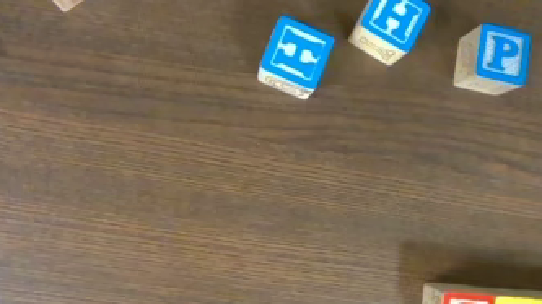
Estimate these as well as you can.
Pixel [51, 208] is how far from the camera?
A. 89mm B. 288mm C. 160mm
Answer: B
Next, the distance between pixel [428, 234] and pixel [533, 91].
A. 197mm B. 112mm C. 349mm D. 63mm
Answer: B
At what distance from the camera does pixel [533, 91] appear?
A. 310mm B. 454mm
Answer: A
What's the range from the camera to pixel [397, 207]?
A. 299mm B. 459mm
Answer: A
